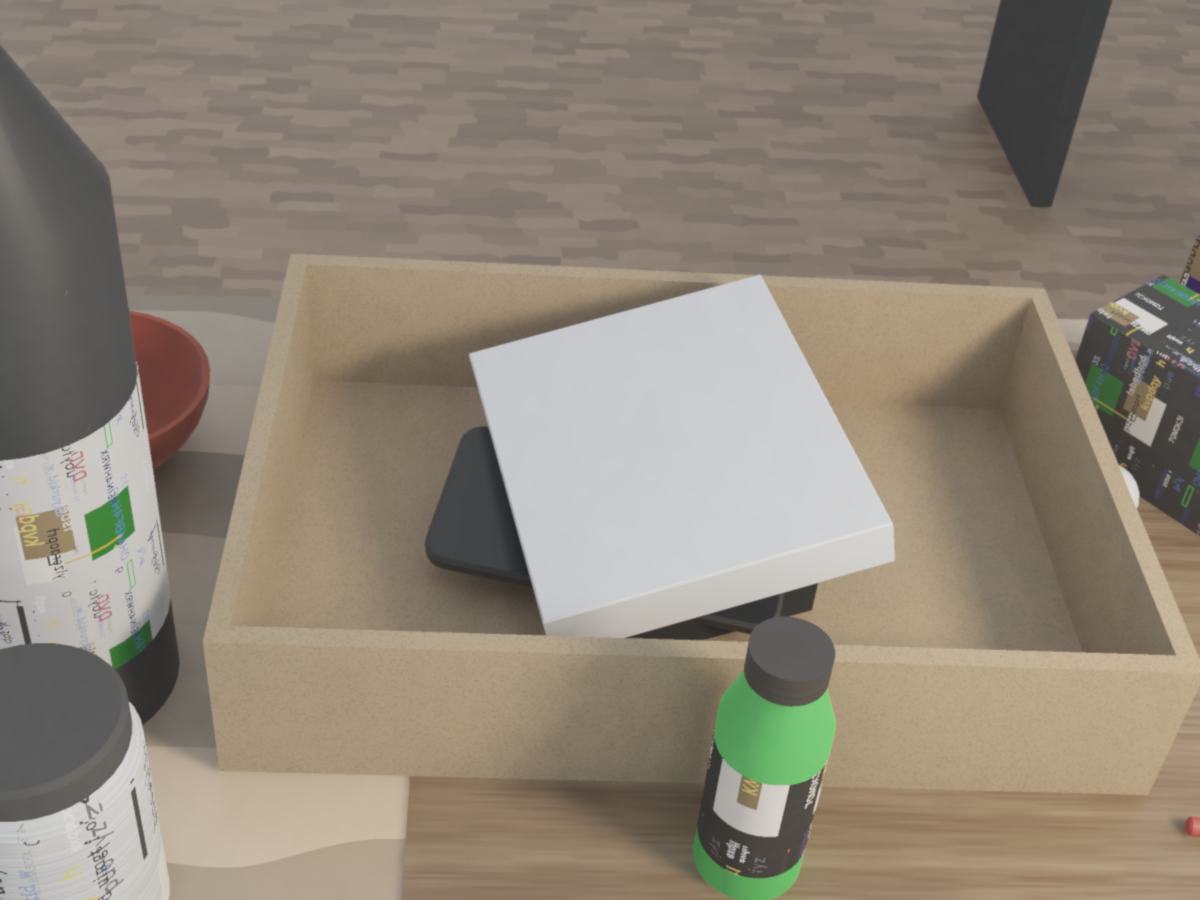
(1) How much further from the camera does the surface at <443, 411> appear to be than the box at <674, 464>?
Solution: 13.6 centimetres
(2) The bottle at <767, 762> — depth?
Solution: 55.3 centimetres
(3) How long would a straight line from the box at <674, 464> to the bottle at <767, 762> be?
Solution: 16.3 centimetres
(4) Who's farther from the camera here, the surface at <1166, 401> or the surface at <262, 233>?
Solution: the surface at <262, 233>
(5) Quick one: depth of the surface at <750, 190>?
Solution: 251.3 centimetres
